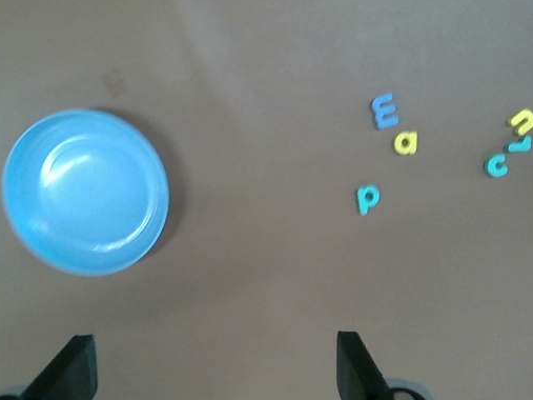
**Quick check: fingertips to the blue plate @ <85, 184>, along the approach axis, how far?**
Roughly 0.337 m

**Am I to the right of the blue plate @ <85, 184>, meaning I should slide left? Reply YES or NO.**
YES

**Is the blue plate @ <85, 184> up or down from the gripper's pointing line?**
Up

